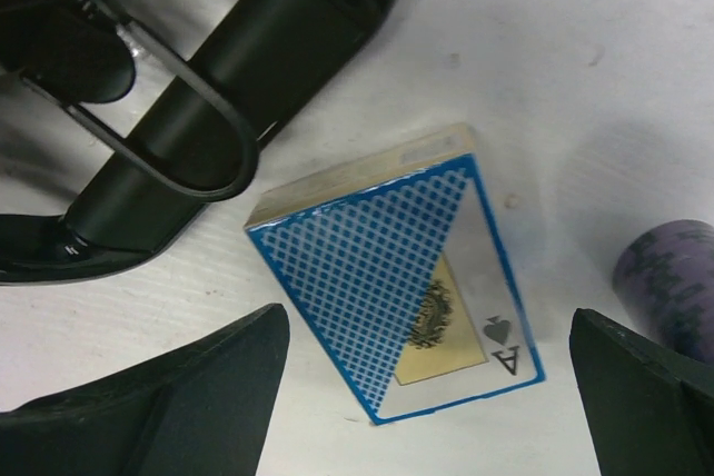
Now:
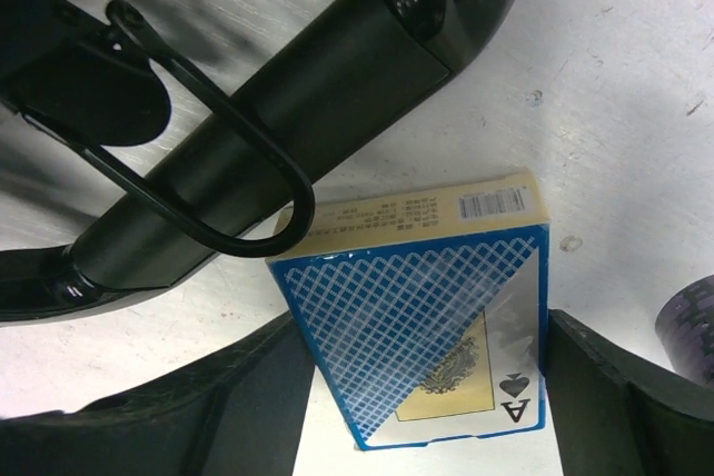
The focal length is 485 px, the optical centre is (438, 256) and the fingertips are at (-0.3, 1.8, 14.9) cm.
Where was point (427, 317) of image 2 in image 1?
[393, 265]
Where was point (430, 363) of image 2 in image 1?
[410, 314]
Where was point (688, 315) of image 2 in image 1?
[635, 264]
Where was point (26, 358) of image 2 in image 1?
[36, 348]
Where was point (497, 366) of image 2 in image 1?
[474, 310]
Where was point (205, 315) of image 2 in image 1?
[191, 293]
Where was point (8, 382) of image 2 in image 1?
[21, 374]
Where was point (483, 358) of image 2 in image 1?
[458, 303]
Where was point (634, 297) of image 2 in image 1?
[585, 254]
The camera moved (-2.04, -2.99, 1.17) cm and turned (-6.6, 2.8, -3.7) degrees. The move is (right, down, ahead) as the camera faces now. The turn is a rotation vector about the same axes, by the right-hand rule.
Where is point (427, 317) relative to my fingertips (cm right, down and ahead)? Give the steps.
Match in image 1: (393, 265)
Lens distortion: small
Corrected for the turn = (393, 265) rotated by (6.6, -2.8, 3.7) degrees = (370, 205)
Disparity in y = 205 - 317 = -112 px
Pixels from centre = 205 - 256 = -51 px
Depth = (focal length × move down - pixels from centre × move ahead) / disparity = (485 × (-2.99) - (-51) × 1.17) / (-112) = (-1450.15 - (-59.67)) / (-112) = -1390.48 / (-112) = 12.4 cm
Right of the camera = (x - centre x) × depth / focal length = (427 - 438) × 12.4 / 485 = -0.3 cm
Down from the camera = (y - centre y) × depth / focal length = (317 - 256) × 12.4 / 485 = 1.6 cm
Offset = (right, down, depth) - fingertips = (-0.3, 1.6, 12.4) - (-0.3, 1.8, 14.9) = (0.0, -0.2, -2.5) cm
Is that point where the fingertips would close? no
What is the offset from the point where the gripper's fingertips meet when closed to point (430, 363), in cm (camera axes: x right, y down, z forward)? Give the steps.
Match in image 1: (410, 314)
Lens distortion: small
Corrected for the turn = (410, 314) rotated by (6.6, -2.8, 3.7) degrees = (385, 255)
Disparity in y = 255 - 363 = -108 px
Pixels from centre = 255 - 256 = -1 px
Depth = (focal length × move down - pixels from centre × move ahead) / disparity = (485 × (-2.99) - (-1) × 1.17) / (-108) = (-1450.15 - (-1.17)) / (-108) = -1448.98 / (-108) = 13.4 cm
Right of the camera = (x - centre x) × depth / focal length = (430 - 438) × 13.4 / 485 = -0.2 cm
Down from the camera = (y - centre y) × depth / focal length = (363 - 256) × 13.4 / 485 = 3.0 cm
Offset = (right, down, depth) - fingertips = (-0.2, 3.0, 13.4) - (-0.3, 1.8, 14.9) = (0.1, 1.2, -1.5) cm
Is that point where the fingertips would close? yes
